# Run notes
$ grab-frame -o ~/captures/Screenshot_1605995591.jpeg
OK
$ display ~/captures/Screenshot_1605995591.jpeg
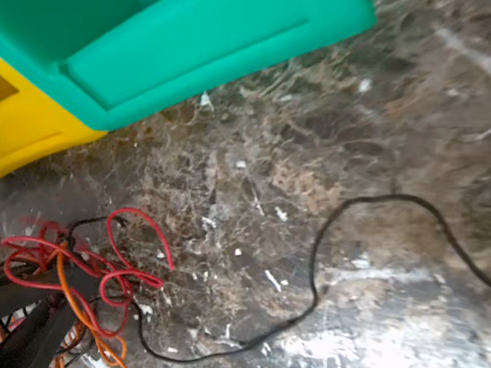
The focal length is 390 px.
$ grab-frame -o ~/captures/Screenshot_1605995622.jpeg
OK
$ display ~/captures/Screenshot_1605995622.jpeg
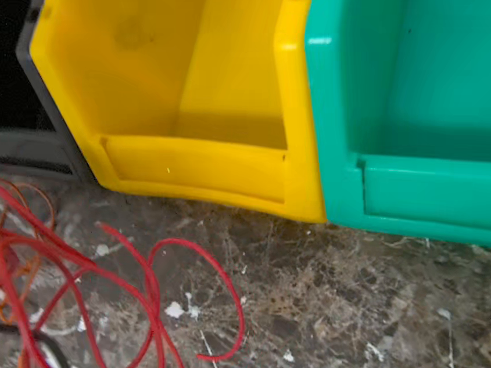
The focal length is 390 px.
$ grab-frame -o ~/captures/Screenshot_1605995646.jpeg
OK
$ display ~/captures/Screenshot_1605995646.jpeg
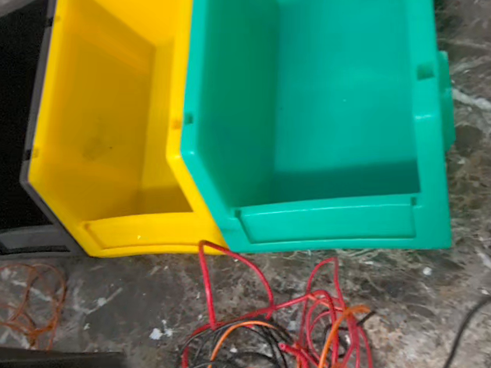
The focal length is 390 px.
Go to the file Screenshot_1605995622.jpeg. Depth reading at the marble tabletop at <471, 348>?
Around 13.5 centimetres.

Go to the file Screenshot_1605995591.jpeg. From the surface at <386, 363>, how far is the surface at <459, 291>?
Roughly 3.9 centimetres in a straight line.

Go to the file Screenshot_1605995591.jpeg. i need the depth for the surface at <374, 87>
The surface at <374, 87> sits about 12.9 centimetres away.

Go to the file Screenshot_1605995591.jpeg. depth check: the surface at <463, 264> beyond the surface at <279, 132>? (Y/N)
N.

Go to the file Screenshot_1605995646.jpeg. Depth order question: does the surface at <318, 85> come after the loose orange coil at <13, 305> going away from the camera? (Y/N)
N.

